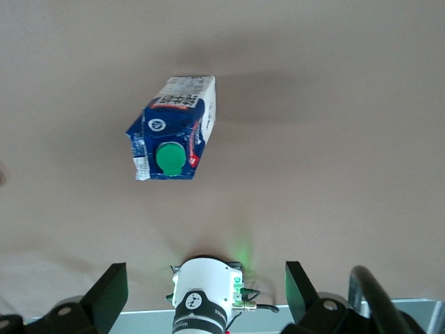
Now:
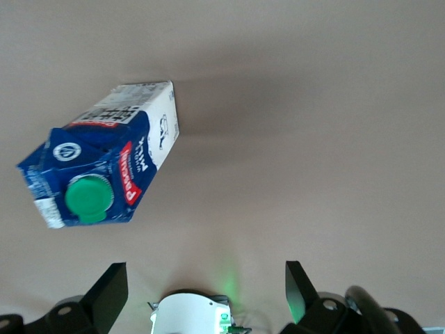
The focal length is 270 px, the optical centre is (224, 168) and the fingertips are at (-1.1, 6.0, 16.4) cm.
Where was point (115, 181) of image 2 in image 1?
[187, 148]
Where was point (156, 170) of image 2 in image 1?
[204, 145]
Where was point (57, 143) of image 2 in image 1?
[149, 119]
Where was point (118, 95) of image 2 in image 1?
[174, 85]
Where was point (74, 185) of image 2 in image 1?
[162, 148]
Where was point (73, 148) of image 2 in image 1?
[160, 123]
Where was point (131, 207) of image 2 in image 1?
[193, 168]
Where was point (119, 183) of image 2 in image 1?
[188, 150]
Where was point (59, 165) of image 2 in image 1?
[153, 133]
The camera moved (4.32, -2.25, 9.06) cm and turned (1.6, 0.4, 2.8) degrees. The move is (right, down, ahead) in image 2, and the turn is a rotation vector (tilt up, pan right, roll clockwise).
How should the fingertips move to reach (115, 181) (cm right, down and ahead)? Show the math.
Match in image 1: (187, 148)
Lens distortion: small
With the camera's turn undone = (187, 148) rotated by (-1.6, -0.4, -2.8) degrees = (184, 157)
Parallax in x = 184 - 115 = 69 px
Pixels from centre = 184 - 224 = -40 px
Depth = (focal length * move right - pixels from centre * move ahead) / parallax = (270 * 4.32 - (-40) * 9.06) / 69 = (1166.4 - (-362.4)) / 69 = 1528.8 / 69 = 22.2 cm
Right of the camera = (x - centre x) * depth / focal length = (115 - 224) * 22.2 / 270 = -9.0 cm
Down from the camera = (y - centre y) * depth / focal length = (181 - 168) * 22.2 / 270 = 1.1 cm
From the fingertips = (right, down, depth) - fingertips = (-9.0, 1.1, 22.2) - (-1.1, 6.0, 16.4) = (-7.9, -4.9, 5.8) cm
Between the fingers? no
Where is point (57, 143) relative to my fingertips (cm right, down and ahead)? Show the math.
Match in image 1: (149, 119)
Lens distortion: small
With the camera's turn undone = (149, 119) rotated by (-1.6, -0.4, -2.8) degrees = (145, 130)
Parallax in x = 145 - 57 = 88 px
Pixels from centre = 145 - 224 = -79 px
Depth = (focal length * move right - pixels from centre * move ahead) / parallax = (270 * 4.32 - (-79) * 9.06) / 88 = (1166.4 - (-715.74)) / 88 = 1882.14 / 88 = 21.4 cm
Right of the camera = (x - centre x) * depth / focal length = (57 - 224) * 21.4 / 270 = -13.2 cm
Down from the camera = (y - centre y) * depth / focal length = (143 - 168) * 21.4 / 270 = -2.0 cm
From the fingertips = (right, down, depth) - fingertips = (-13.2, -2.0, 21.4) - (-1.1, 6.0, 16.4) = (-12.1, -8.0, 5.0) cm
Between the fingers? no
